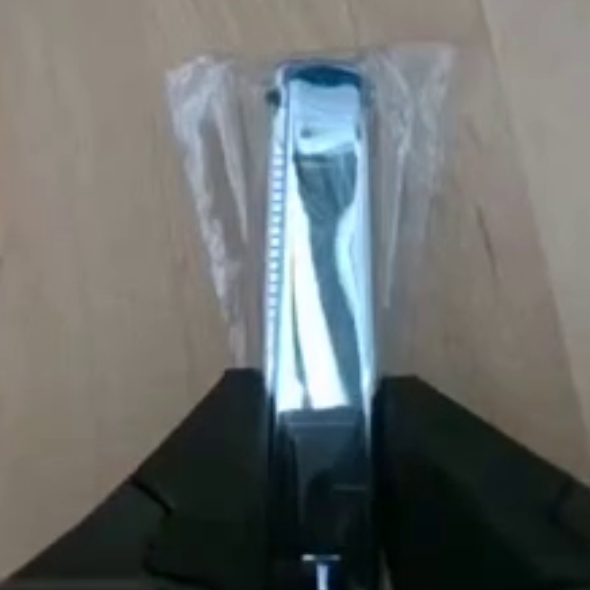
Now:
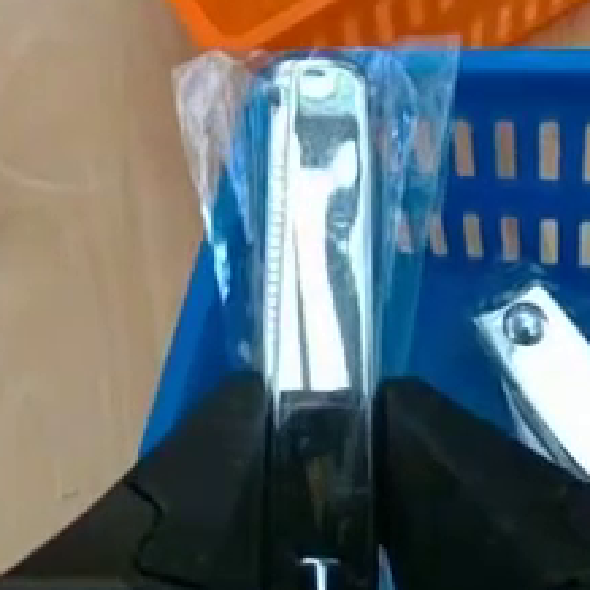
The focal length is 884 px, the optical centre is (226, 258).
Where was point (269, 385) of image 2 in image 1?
on the gripper
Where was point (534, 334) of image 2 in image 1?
out of view
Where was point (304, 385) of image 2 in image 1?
moved
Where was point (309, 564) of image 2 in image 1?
moved
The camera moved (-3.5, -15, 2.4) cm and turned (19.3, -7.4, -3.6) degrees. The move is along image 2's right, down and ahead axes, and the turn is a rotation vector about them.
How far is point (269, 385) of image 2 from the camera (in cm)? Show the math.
Match in image 1: it moves with the camera, so can't triangulate
Estimated depth ≈ 10.0 cm
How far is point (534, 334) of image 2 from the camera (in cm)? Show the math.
Match in image 1: out of view, so can't triangulate
Estimated depth ≈ 15.6 cm
